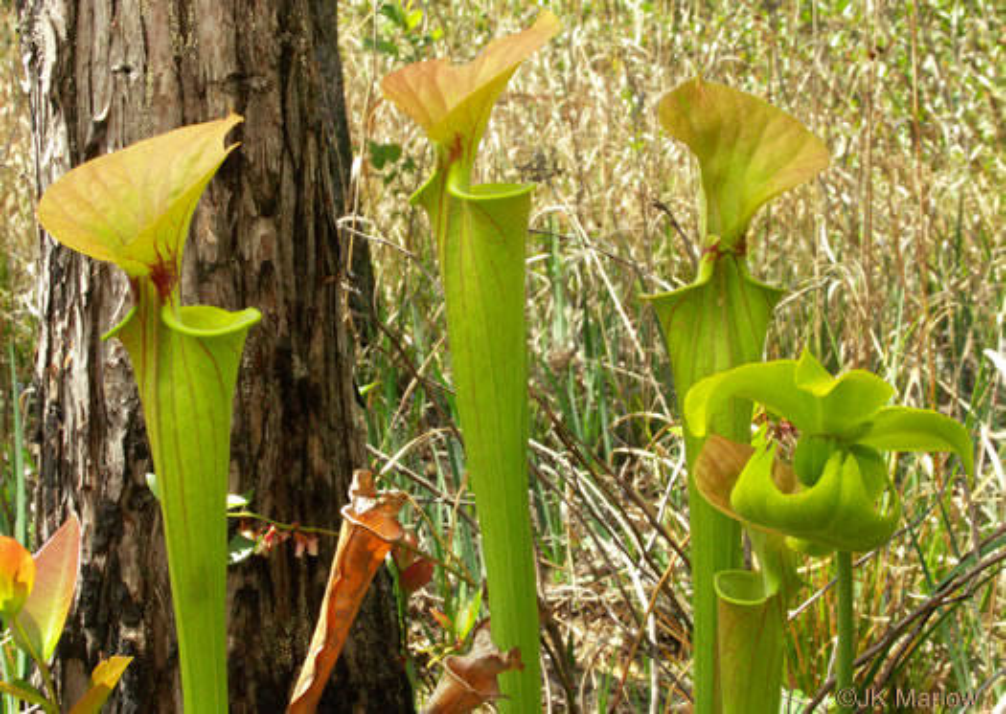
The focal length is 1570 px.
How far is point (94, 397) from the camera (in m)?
0.887
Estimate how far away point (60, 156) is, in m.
0.886
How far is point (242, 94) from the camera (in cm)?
87.6
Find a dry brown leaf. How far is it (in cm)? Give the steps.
Position in the image: (347, 582)
Endpoints: (301, 713), (372, 471)
Span in pixels = √((372 − 301)² + (713 − 471)²) = 252 px
Physical span ≈ 12.6 cm
Depth = focal length × physical span ÷ span in pixels = 1570 × 12.6 ÷ 252 = 78.5 cm
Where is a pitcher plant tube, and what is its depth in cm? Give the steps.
Position in the image: (171, 362)
Endpoints: (137, 144), (217, 713)
Span in pixels = √((217 − 137)² + (713 − 144)²) = 575 px
Physical span ≈ 24.7 cm
Depth = focal length × physical span ÷ span in pixels = 1570 × 24.7 ÷ 575 = 67.4 cm
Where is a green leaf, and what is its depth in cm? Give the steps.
Position in the image: (495, 397)
Endpoints: (476, 190), (522, 711)
Span in pixels = √((522 − 476)² + (711 − 190)²) = 523 px
Physical span ≈ 23.8 cm
Depth = focal length × physical span ÷ span in pixels = 1570 × 23.8 ÷ 523 = 71.4 cm
